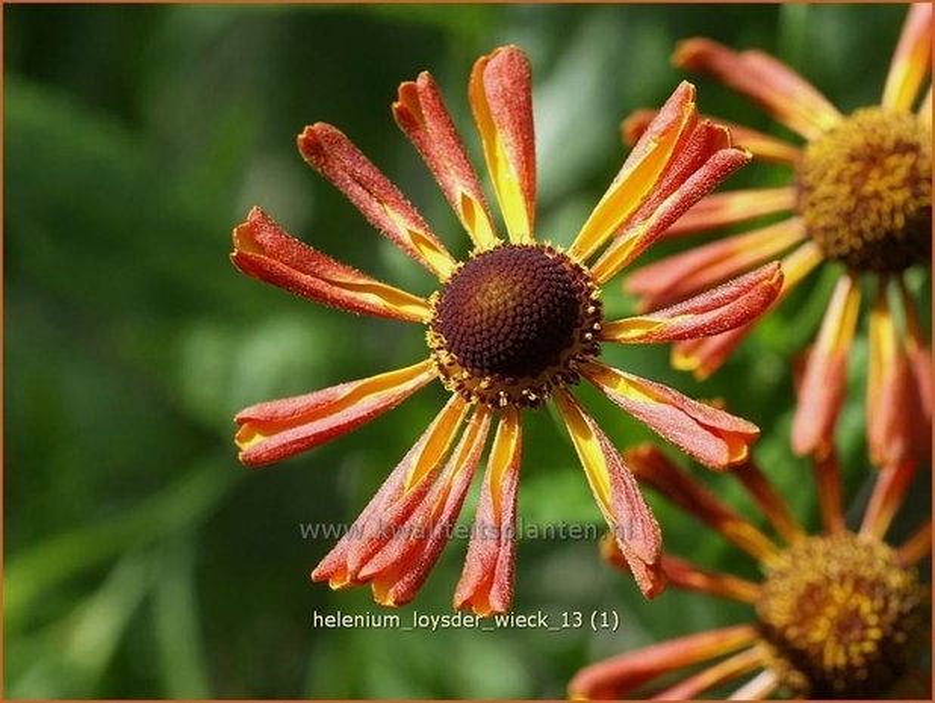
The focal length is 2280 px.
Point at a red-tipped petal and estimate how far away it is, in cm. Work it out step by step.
Position in the image: (493, 526)
Opposite edges: (481, 616), (512, 408)
Size in the image = √((512 − 481)² + (616 − 408)²) = 210 px
Actual size ≈ 2.1 cm
Depth = focal length × actual size ÷ size in the image = 2280 × 2.1 ÷ 210 = 22.8 cm
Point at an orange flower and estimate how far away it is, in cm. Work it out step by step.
Position in the image: (500, 333)
Opposite edges: (377, 600), (686, 83)
Size in the image = √((686 − 377)² + (600 − 83)²) = 602 px
Actual size ≈ 6.1 cm
Depth = focal length × actual size ÷ size in the image = 2280 × 6.1 ÷ 602 = 23.1 cm
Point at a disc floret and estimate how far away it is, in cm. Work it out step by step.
Position in the image: (515, 325)
Opposite edges: (437, 368), (592, 281)
Size in the image = √((592 − 437)² + (368 − 281)²) = 178 px
Actual size ≈ 1.8 cm
Depth = focal length × actual size ÷ size in the image = 2280 × 1.8 ÷ 178 = 23.1 cm
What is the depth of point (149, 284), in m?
0.329
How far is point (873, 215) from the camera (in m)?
0.263
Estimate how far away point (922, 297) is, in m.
0.273
